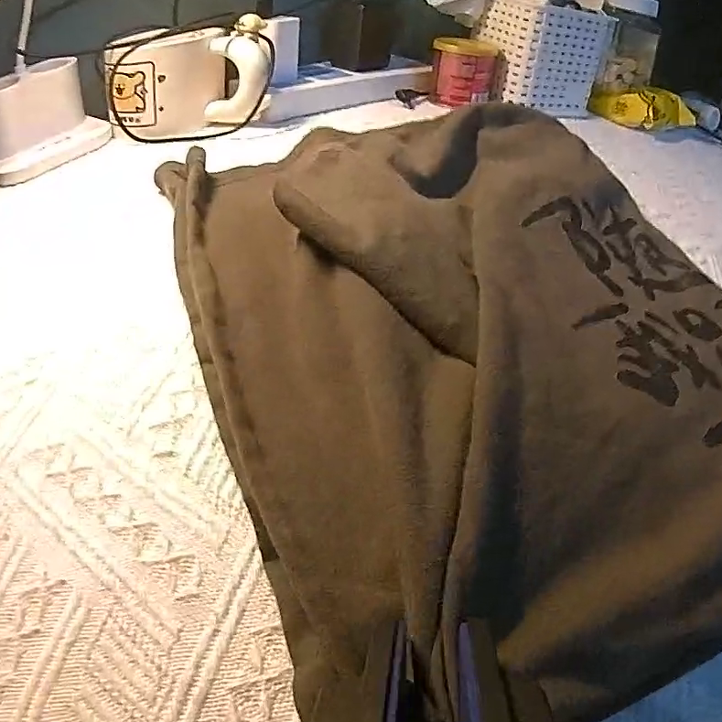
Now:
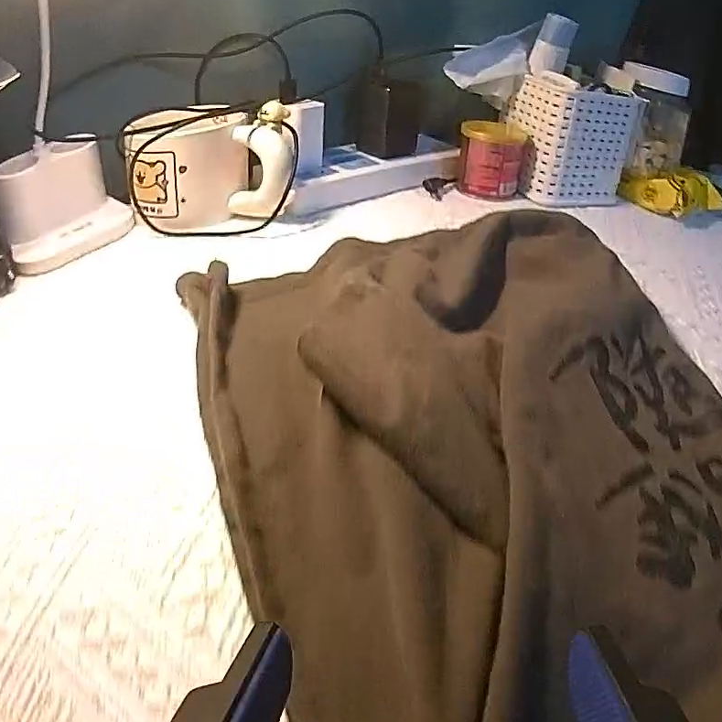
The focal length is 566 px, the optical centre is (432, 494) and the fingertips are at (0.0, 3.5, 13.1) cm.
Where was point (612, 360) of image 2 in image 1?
[584, 219]
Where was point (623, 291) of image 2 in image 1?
[593, 170]
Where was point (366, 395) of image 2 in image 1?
[340, 228]
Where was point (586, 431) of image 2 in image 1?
[559, 269]
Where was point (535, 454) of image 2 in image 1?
[508, 278]
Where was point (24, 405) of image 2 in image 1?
[2, 285]
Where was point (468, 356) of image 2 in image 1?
[441, 210]
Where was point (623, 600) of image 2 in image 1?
[604, 407]
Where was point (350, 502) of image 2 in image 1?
[323, 323]
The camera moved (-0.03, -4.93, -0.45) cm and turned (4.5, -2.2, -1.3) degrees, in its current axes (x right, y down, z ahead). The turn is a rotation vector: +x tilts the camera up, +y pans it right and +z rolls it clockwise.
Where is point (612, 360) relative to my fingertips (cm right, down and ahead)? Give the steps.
In image 1: (584, 219)
Lens distortion: too large to triangulate
Depth by eye ≈ 26.7 cm
Right of the camera ≈ 9.0 cm
Down from the camera ≈ -6.7 cm
From the fingertips = (right, down, depth) - fingertips = (9.0, -6.7, 26.7) - (0.0, 3.5, 13.1) = (9.0, -10.2, 13.6) cm
If I closed now, would that point be between the fingertips? no
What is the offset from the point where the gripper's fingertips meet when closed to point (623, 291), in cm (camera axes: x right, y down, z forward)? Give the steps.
In image 1: (593, 170)
Lens distortion: too large to triangulate
Depth by eye ≈ 30.4 cm
Right of the camera ≈ 11.2 cm
Down from the camera ≈ -12.0 cm
From the fingertips = (right, down, depth) - fingertips = (11.2, -12.0, 30.4) - (0.0, 3.5, 13.1) = (11.2, -15.5, 17.3) cm
If I closed now, would that point be between the fingertips? no
